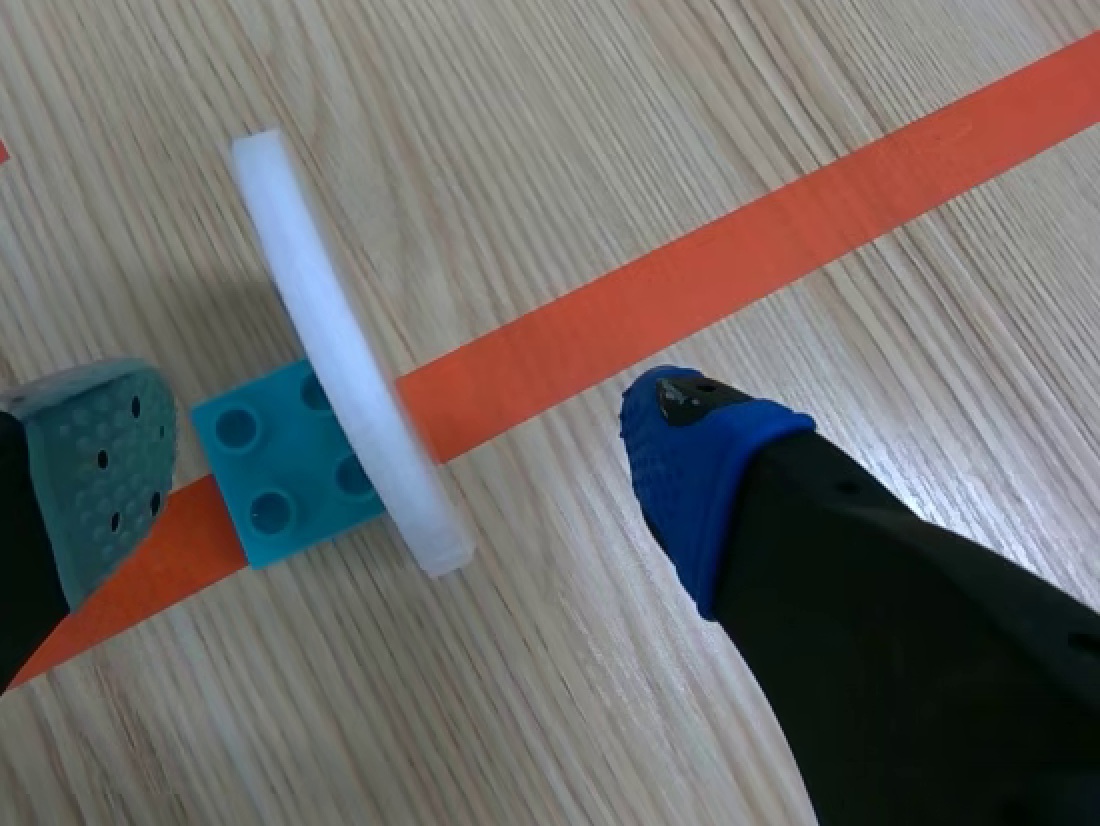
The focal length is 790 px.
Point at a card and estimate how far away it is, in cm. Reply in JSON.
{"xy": [345, 361], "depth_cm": 7.9}
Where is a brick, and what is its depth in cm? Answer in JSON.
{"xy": [283, 477], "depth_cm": 14.0}
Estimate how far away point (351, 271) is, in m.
0.171
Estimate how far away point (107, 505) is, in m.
0.110
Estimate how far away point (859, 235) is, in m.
0.177
